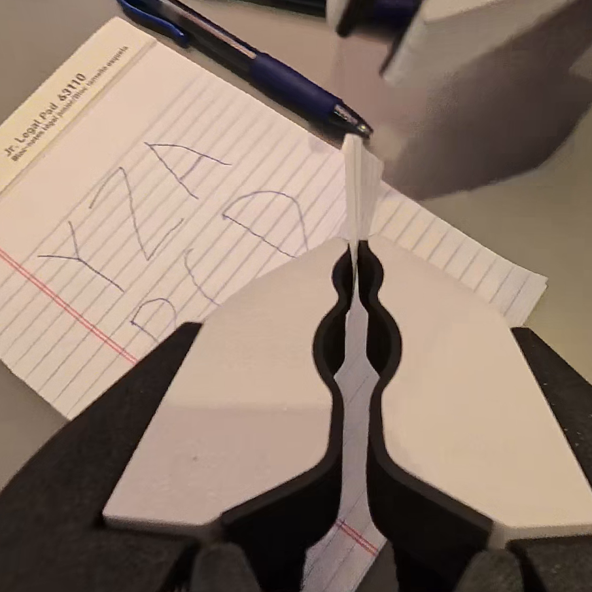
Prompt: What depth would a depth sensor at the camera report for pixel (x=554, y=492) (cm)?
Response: 6.5 centimetres

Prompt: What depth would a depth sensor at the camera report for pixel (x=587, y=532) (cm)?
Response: 6.1 centimetres

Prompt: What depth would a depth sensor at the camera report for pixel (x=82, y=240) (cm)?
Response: 20.2 centimetres

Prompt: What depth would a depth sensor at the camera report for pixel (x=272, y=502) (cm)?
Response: 6.8 centimetres

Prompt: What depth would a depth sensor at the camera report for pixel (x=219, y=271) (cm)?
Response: 19.1 centimetres

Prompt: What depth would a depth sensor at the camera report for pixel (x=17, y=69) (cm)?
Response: 23.0 centimetres

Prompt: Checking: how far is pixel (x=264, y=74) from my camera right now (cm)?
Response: 20.3 centimetres

